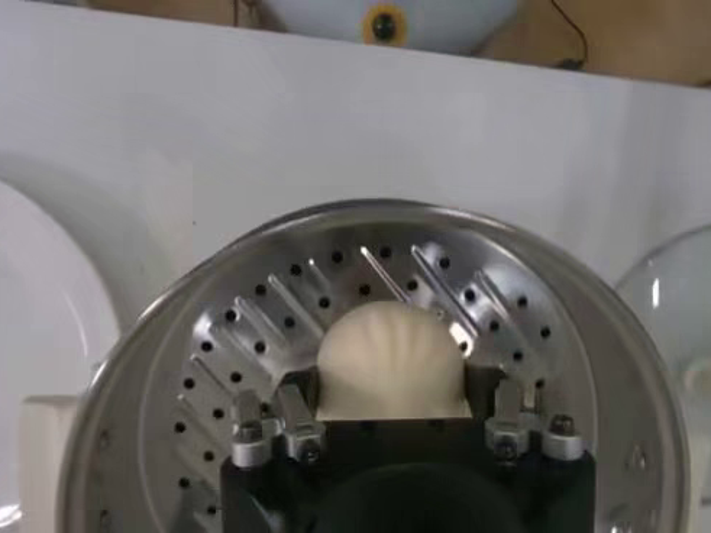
[request] For this photo, is the spot at (616, 511) or the spot at (94, 216) closer to the camera?
[reply] the spot at (616, 511)
[request] For this photo, is the spot at (598, 406) or the spot at (93, 477) closer to the camera?
[reply] the spot at (93, 477)
[request] For this photo, is the baozi @ (391, 362) or the spot at (193, 138) closer to the camera?
[reply] the baozi @ (391, 362)
[request] For this photo, is the spot at (288, 109) or the spot at (336, 409) closer to the camera?
[reply] the spot at (336, 409)
[request] Now find how far the spot at (94, 216) is from the baozi @ (391, 362).
[reply] 31.1 centimeters
[request] Determine the distance from the spot at (93, 477) to the spot at (598, 406).
[reply] 27.6 centimeters
[request] Length of the straight line joining the spot at (616, 511) and the spot at (336, 409)?
[reply] 17.5 centimeters
